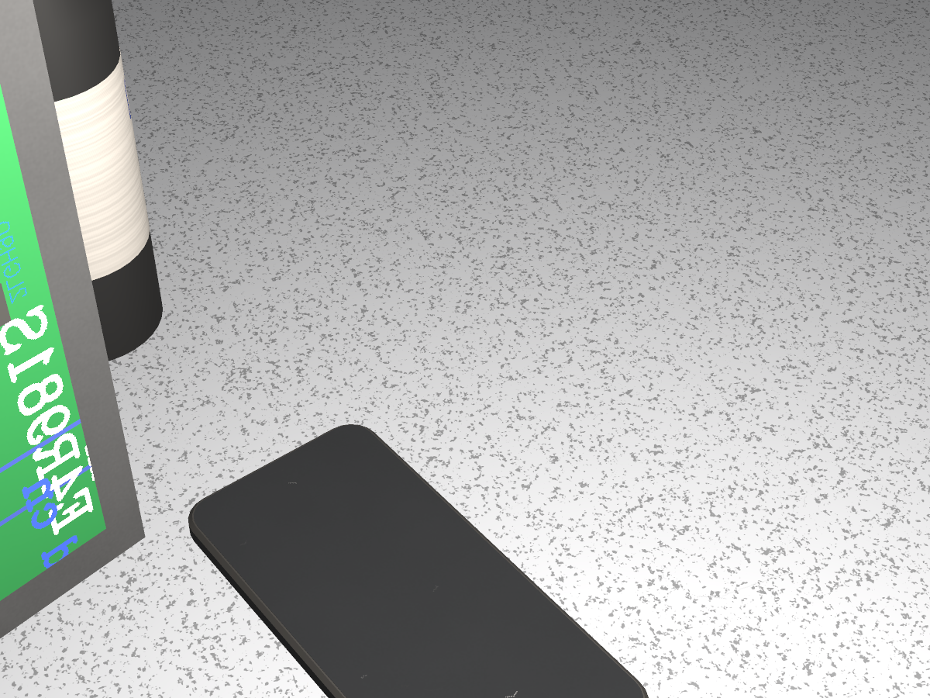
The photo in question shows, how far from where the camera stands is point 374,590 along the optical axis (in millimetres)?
423

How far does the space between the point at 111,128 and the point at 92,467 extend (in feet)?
0.703

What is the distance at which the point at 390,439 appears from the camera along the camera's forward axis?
0.485 m

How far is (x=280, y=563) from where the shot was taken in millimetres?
431

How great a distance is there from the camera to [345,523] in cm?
44.4

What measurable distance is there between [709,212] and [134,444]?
273mm

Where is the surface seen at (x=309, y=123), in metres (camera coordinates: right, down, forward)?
(-0.075, -0.109, 0.641)

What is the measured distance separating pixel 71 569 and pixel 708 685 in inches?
8.27

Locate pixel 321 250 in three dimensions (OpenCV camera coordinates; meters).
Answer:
(-0.061, -0.042, 0.567)

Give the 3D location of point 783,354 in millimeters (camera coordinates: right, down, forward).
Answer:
(126, 2, 524)

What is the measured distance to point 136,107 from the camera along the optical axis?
0.648m

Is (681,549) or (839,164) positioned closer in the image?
(681,549)

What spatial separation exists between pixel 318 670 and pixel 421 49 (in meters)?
0.390

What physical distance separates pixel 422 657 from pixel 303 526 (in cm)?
6.5

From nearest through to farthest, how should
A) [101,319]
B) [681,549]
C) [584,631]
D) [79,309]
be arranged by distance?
1. [79,309]
2. [584,631]
3. [681,549]
4. [101,319]

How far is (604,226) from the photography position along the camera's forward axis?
0.585m

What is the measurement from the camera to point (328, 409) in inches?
19.52

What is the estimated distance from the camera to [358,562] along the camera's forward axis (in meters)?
0.432

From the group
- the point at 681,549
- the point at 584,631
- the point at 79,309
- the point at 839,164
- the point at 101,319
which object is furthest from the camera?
the point at 839,164

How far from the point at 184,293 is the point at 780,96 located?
319mm

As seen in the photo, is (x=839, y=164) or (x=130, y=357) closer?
(x=130, y=357)

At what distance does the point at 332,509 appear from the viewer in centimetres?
44.8

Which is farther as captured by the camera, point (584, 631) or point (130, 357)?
point (130, 357)
